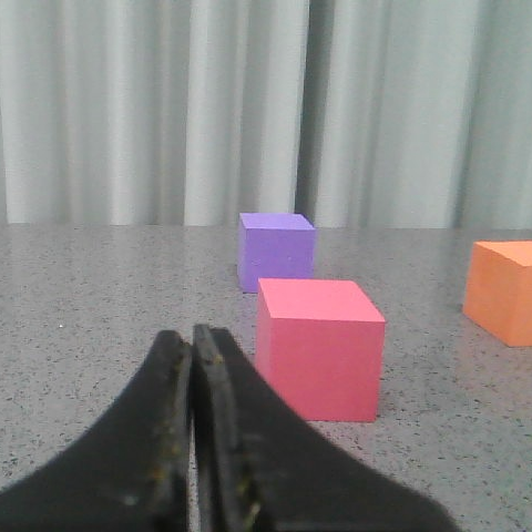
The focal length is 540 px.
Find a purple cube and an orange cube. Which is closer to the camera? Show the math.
Purple cube: at (277, 251), depth: about 47.1 cm
Orange cube: at (508, 290), depth: about 38.9 cm
Depths: 38.9 < 47.1
Closer to the camera: orange cube
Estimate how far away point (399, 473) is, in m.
0.258
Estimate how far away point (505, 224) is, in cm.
74.3
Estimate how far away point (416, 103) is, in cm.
69.8
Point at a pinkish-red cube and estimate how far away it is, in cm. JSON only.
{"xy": [319, 347], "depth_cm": 28.6}
